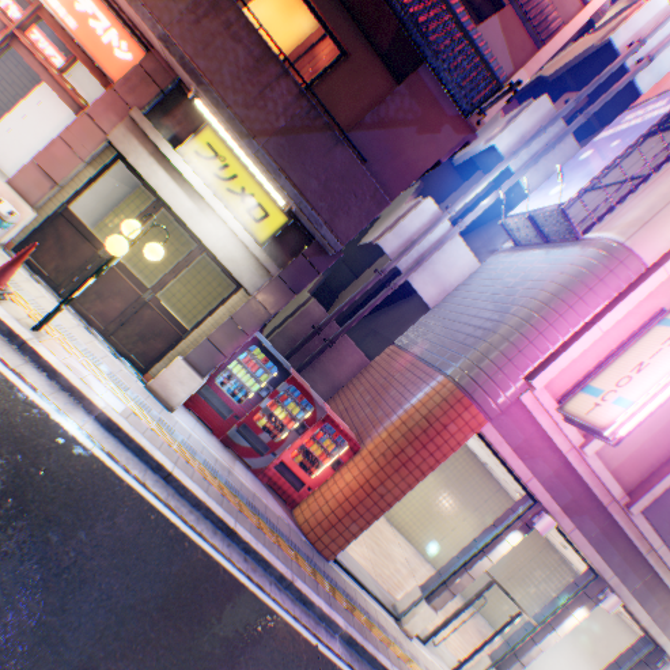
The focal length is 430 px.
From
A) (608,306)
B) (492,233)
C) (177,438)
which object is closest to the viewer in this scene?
(177,438)

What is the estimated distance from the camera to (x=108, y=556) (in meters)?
4.67

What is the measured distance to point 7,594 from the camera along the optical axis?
3.52m

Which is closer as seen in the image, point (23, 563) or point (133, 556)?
point (23, 563)

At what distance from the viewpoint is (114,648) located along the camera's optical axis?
3.92 metres

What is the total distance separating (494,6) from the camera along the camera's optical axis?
9.25 m

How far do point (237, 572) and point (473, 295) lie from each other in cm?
906

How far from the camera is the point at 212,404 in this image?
886 cm

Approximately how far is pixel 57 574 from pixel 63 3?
833cm

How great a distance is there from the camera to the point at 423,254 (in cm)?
1348

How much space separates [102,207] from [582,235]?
1092 cm

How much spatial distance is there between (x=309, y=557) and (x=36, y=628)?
5.59 meters

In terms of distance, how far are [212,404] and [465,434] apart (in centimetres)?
527

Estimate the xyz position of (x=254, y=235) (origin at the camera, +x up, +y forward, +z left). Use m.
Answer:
(1.78, 7.95, 1.45)

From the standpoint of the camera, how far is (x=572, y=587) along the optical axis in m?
10.6

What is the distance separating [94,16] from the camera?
7.25 metres

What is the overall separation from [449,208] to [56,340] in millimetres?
10614

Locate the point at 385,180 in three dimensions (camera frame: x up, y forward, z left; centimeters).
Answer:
(256, 734, -84)

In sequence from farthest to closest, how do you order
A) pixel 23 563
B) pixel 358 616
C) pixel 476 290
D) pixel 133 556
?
pixel 476 290 > pixel 358 616 > pixel 133 556 > pixel 23 563

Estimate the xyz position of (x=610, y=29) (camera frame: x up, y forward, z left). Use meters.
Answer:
(9.52, 13.94, -8.62)

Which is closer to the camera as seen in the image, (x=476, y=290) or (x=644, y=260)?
(x=644, y=260)

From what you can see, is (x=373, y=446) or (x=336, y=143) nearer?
(x=336, y=143)

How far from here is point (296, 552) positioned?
8.06 m
